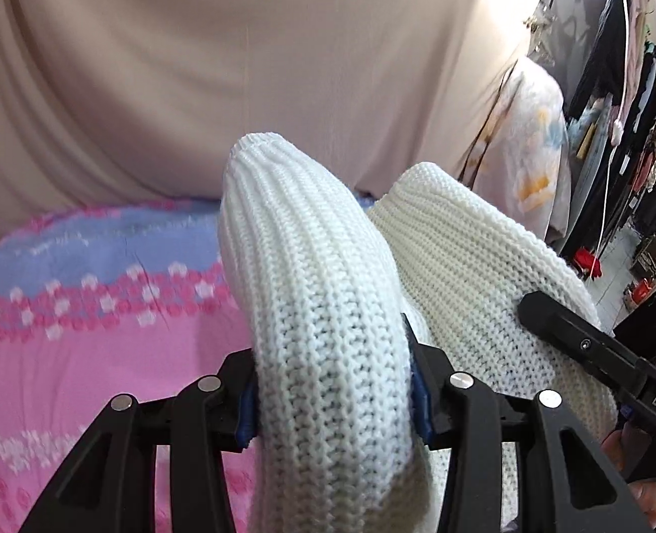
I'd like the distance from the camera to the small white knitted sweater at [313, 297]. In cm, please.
It's roughly 9.3 centimeters from the lens.
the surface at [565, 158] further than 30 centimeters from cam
Yep.
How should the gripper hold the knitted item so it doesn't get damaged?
Grip it gently over a thick fold and avoid pulling hard, so the knit doesn't stretch or snag.
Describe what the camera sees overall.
Black gripper jaws are around a white ribbed knit item in the middle of the view, with another black gripper at the right. Behind it are a pink and blue patterned bed covering and a plain beige cloth backdrop. Clothes hang on the right side above a tiled floor.
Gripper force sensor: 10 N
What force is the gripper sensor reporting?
10 N
